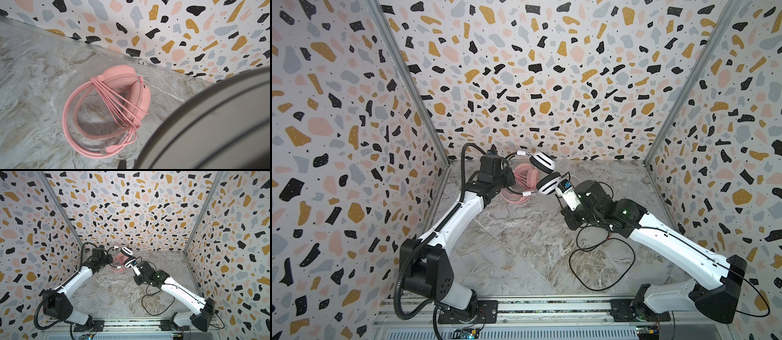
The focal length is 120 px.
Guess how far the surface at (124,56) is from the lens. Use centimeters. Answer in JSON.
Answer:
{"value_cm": 47.6}
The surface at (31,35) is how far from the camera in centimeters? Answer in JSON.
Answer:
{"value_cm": 34.6}
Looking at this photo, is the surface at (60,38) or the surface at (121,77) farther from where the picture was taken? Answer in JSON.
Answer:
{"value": "surface at (60,38)"}
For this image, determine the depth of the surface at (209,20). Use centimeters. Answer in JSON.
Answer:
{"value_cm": 39.0}
